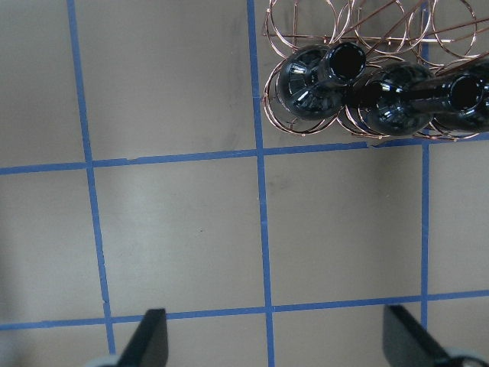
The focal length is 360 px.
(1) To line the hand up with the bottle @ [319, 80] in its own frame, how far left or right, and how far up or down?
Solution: Right by 1.9 inches, up by 5.0 inches
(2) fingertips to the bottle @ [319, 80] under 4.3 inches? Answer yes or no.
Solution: No
